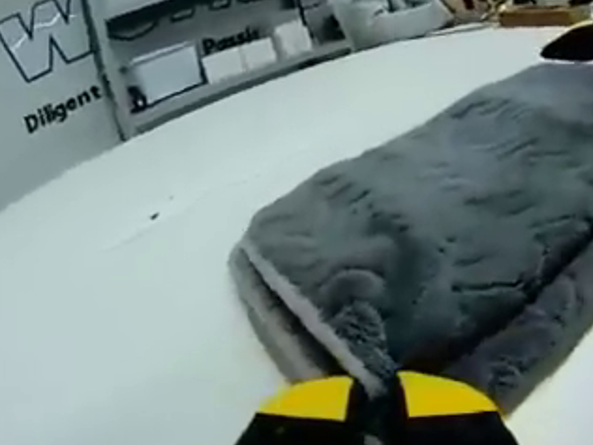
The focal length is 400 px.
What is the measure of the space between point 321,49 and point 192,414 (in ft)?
8.29

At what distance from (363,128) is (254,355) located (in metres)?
0.29

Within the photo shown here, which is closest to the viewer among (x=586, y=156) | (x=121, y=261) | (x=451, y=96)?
(x=586, y=156)

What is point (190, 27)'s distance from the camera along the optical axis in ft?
7.74

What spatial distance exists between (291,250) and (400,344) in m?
0.08

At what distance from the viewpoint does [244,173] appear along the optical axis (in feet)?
1.24

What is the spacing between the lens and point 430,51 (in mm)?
792

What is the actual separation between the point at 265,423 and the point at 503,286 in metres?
0.09

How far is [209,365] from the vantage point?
16.9 centimetres

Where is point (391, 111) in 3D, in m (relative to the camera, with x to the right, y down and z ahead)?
(0.105, -0.125, 0.428)

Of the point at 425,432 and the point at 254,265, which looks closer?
the point at 425,432

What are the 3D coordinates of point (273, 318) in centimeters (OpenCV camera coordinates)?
(-1.1, 4.2, 17.1)

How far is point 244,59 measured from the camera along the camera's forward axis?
7.352ft

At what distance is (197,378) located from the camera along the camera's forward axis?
6.44 inches

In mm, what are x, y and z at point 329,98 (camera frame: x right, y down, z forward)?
(46, -188, 583)

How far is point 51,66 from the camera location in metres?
1.94

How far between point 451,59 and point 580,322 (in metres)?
0.66

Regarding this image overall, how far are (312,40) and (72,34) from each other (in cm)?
167.7

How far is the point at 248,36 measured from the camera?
8.532 ft

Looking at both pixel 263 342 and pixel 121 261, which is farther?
pixel 121 261

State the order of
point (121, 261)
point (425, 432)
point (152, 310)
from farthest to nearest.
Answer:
point (121, 261) → point (152, 310) → point (425, 432)

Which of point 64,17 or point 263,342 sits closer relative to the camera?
point 263,342

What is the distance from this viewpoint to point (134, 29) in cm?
216.0
